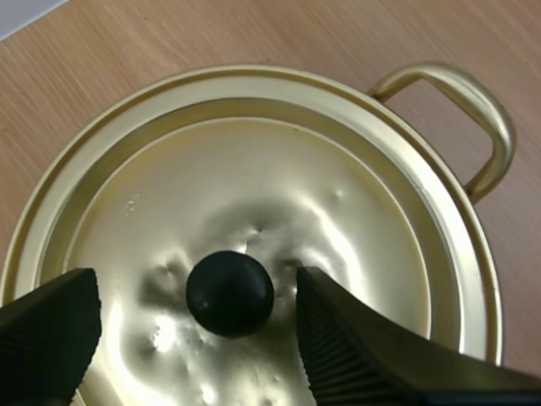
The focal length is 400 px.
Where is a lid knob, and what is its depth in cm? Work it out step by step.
Position in the image: (230, 293)
Edge pixels: (186, 284), (273, 304)
Size in pixels = √((273 − 186)² + (304 − 284)²) = 89 px
True size ≈ 2.6 cm
Depth = focal length × true size ÷ size in pixels = 400 × 2.6 ÷ 89 = 11.7 cm
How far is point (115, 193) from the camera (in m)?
0.147
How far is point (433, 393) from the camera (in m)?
0.053
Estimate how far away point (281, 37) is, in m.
0.235
